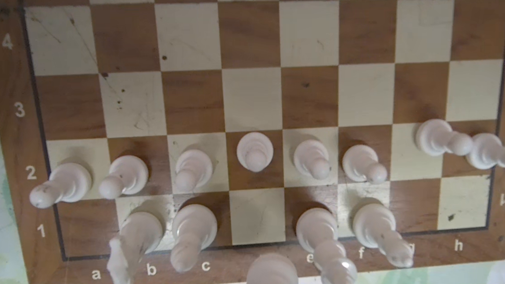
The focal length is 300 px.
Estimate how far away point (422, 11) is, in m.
0.132
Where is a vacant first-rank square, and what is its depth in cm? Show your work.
Pixel: (256, 216)
Opposite edges: (256, 189), (259, 243)
Apparent size = √((259 - 256)² + (243 - 189)²) = 54 px
Actual size ≈ 2.5 cm
Depth = focal length · actual size / apparent size = 300 · 2.5 / 54 = 13.9 cm
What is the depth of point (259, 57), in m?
0.131
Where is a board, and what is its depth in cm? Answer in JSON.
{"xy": [5, 81], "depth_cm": 12.5}
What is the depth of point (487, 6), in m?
0.134
